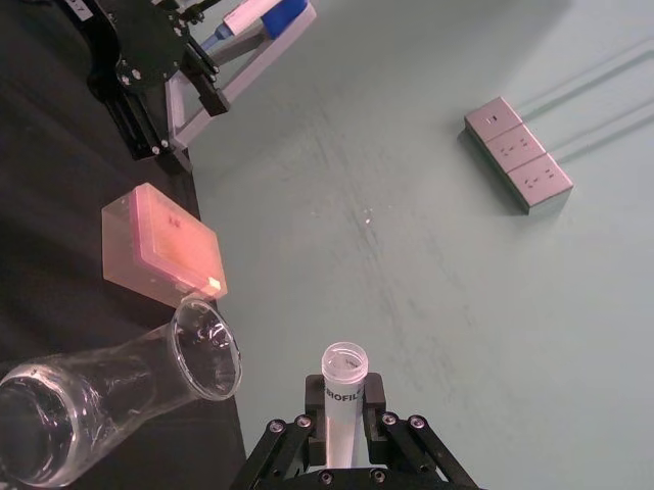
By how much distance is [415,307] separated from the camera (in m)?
0.779

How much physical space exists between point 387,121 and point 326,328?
0.508 m

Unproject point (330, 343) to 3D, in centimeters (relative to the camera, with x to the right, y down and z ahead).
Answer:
(1.0, 19.7, 80.9)

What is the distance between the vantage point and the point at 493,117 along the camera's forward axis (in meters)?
0.832

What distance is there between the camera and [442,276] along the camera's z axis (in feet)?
2.568

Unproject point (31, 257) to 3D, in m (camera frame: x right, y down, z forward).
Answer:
(-0.211, 0.009, 0.286)

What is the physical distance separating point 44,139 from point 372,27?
983 mm

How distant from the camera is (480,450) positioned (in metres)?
0.653

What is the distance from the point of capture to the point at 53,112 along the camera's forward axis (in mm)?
378

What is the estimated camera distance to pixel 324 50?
1127 millimetres

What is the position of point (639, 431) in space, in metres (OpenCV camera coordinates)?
(0.466, 0.276, 0.594)

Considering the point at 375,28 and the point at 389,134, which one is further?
the point at 375,28

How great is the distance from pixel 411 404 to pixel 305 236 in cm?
41.9

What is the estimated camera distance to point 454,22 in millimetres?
1008

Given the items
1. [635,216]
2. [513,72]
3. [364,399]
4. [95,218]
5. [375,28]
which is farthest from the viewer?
[375,28]

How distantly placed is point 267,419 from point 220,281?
0.486 m

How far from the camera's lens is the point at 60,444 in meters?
0.161

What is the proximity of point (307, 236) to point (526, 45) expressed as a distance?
667 millimetres

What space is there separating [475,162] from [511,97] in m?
0.178

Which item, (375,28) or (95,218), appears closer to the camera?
(95,218)

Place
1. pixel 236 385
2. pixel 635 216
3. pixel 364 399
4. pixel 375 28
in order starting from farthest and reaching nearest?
pixel 375 28
pixel 635 216
pixel 236 385
pixel 364 399

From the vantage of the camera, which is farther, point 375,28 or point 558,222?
point 375,28

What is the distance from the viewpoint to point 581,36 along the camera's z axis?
873 mm
